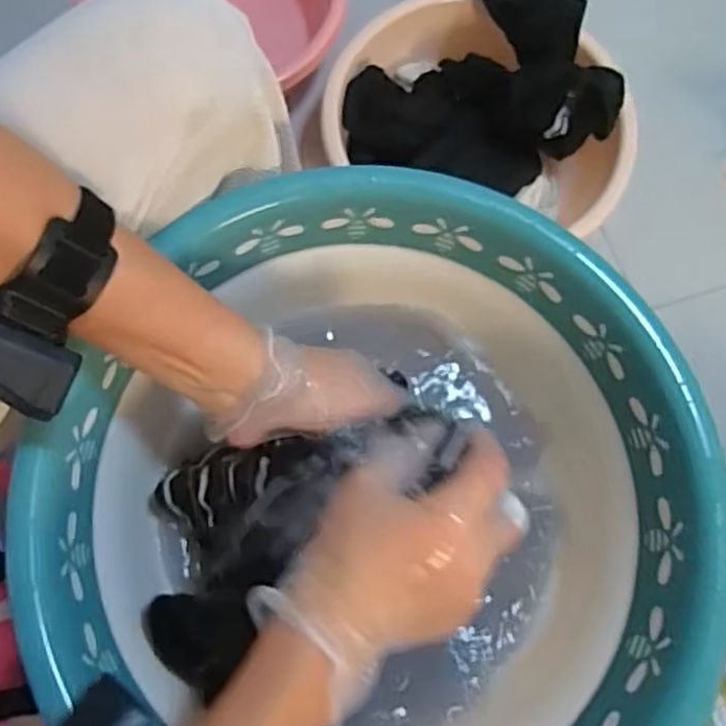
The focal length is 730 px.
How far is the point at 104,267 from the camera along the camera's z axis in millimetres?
334

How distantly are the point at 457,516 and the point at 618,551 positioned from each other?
198 millimetres

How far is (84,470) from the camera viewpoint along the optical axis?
1.363 ft

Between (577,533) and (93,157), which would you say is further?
(577,533)

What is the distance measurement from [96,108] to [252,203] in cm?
11.4

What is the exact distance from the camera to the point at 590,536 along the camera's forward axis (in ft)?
1.715

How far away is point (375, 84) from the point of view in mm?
805

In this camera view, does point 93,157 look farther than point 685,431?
No

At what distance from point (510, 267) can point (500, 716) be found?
27.2cm

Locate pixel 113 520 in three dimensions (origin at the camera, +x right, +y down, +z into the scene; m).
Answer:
(-0.174, 0.105, 0.507)

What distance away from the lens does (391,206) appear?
17.67 inches

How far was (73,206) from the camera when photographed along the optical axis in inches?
12.82

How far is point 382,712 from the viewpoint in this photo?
1.599 feet

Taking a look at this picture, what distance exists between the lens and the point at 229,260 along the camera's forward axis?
45.3 centimetres

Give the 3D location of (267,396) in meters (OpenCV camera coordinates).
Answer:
(-0.050, 0.015, 0.374)

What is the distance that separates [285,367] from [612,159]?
53.1cm

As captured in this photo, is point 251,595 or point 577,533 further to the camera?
point 577,533

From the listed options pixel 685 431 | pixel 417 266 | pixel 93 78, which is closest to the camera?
pixel 93 78

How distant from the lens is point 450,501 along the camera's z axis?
1.210 ft

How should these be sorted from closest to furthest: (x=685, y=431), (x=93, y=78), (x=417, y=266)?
1. (x=93, y=78)
2. (x=685, y=431)
3. (x=417, y=266)

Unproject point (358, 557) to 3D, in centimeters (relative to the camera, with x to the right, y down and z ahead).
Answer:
(-0.4, 8.9, 35.6)

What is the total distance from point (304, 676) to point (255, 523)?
0.309ft

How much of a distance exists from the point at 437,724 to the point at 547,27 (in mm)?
698
